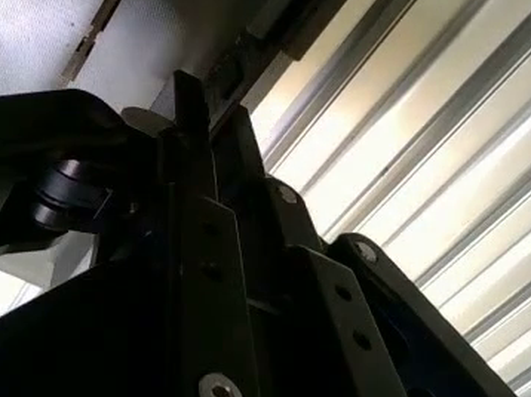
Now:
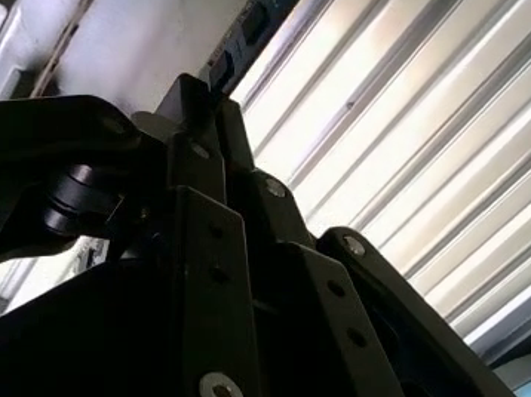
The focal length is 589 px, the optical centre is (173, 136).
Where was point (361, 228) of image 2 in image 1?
hidden
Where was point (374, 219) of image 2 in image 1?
hidden
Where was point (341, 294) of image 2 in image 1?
on the gripper
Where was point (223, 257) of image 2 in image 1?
on the gripper
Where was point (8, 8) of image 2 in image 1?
out of view
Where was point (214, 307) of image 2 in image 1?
on the gripper
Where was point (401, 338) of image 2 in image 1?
on the gripper
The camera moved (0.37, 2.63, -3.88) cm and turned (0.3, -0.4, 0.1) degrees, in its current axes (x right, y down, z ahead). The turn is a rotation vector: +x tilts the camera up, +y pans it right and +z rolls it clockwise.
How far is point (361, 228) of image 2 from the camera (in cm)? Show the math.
Match in image 1: hidden, so can't triangulate
Depth by eye ~ 26.2 cm
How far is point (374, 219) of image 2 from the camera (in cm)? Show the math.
Match in image 1: hidden, so can't triangulate
Depth by eye ~ 25.9 cm
